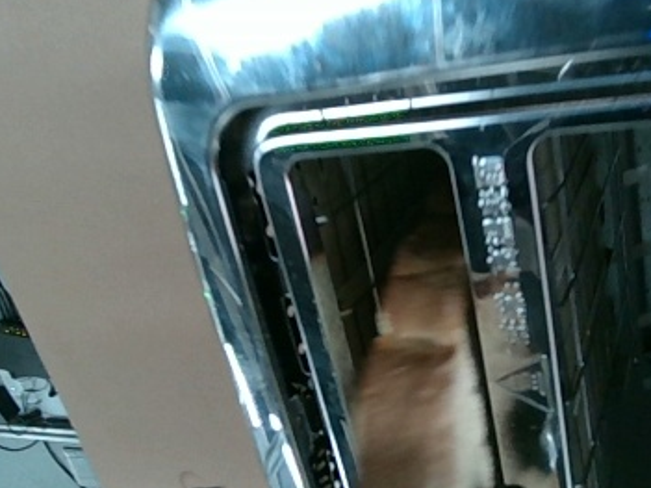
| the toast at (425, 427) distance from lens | 15 centimetres |
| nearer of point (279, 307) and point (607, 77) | point (607, 77) |
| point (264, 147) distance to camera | 15 centimetres |
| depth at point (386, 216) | 16 centimetres |
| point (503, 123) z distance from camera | 12 centimetres |
